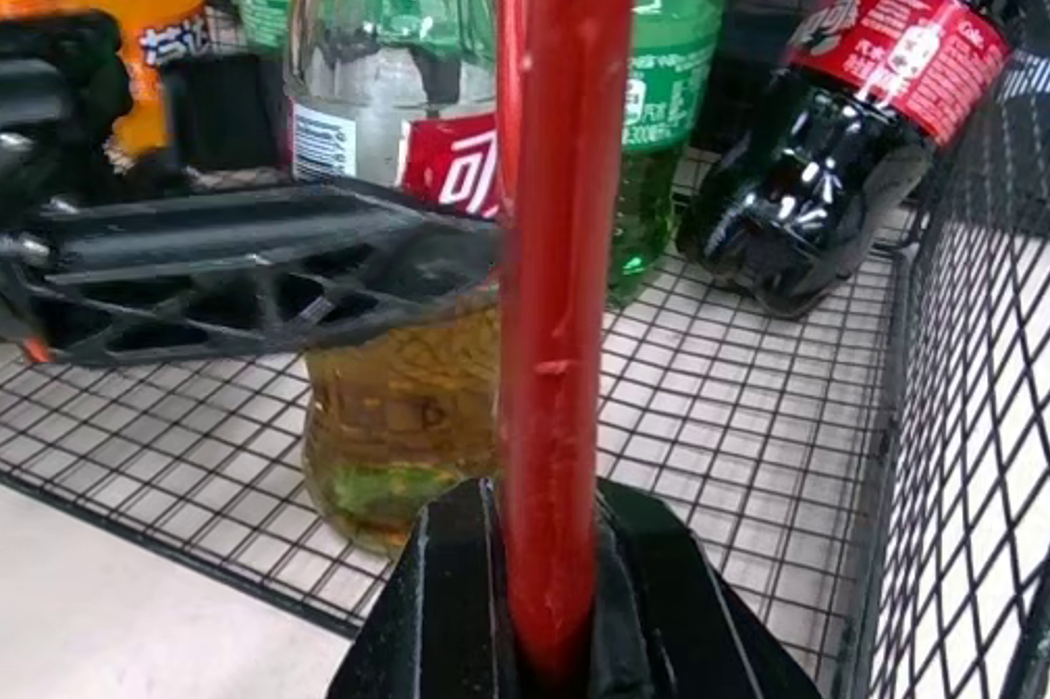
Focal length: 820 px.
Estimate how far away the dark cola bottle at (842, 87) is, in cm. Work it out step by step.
Physical span ≈ 5.6 cm
Endpoints: (789, 50), (936, 152)
Span in the image = sqrt((936 - 789)^2 + (152 - 50)^2) = 179 px
Distance from the camera = focal length * physical span / span in the image = 820 * 5.6 / 179 = 25.7 cm
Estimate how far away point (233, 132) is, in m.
0.185
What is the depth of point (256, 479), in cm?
23.3
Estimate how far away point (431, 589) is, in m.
0.070
